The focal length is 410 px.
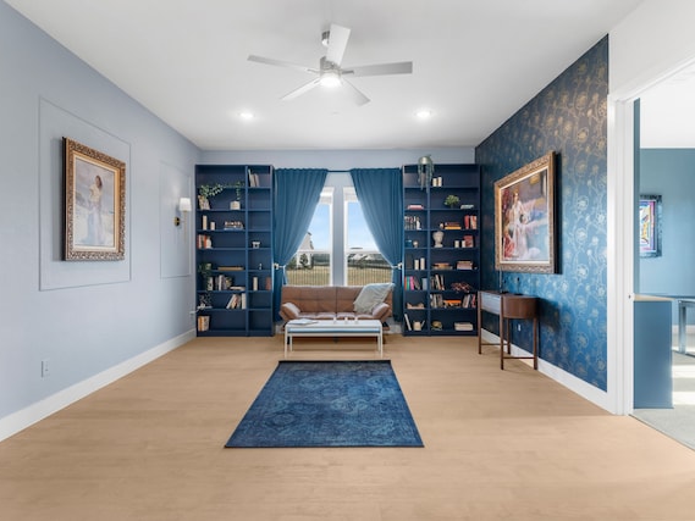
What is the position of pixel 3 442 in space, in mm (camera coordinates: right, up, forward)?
(-2272, -1200, 2653)

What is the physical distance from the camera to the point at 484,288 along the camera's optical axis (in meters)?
6.27

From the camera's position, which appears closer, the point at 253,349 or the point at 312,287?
the point at 253,349

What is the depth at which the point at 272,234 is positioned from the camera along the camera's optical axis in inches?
255

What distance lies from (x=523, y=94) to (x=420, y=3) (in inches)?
84.9

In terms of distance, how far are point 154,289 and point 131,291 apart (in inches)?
21.2

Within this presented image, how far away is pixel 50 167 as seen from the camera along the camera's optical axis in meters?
3.19

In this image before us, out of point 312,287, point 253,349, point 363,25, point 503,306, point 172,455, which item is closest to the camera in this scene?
point 172,455

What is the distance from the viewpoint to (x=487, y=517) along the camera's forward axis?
191 centimetres

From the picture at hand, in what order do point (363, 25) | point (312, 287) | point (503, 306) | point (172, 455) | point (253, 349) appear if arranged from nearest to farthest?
point (172, 455) < point (363, 25) < point (503, 306) < point (253, 349) < point (312, 287)

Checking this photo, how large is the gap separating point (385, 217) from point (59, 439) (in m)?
5.01

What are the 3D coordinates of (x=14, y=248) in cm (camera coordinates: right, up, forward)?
(-235, 9, 283)

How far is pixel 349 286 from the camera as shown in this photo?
22.1 feet

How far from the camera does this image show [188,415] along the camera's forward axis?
315 centimetres

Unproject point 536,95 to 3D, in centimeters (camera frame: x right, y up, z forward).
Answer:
(207, 180, 446)

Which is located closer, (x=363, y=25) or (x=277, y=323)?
(x=363, y=25)

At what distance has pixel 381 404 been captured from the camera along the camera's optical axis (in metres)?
3.41

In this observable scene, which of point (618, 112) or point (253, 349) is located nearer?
point (618, 112)

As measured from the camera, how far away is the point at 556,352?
4.06 metres

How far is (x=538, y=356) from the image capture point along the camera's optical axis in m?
4.44

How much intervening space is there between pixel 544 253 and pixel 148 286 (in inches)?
176

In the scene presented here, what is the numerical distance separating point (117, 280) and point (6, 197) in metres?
1.52

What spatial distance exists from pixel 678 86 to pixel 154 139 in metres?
5.81
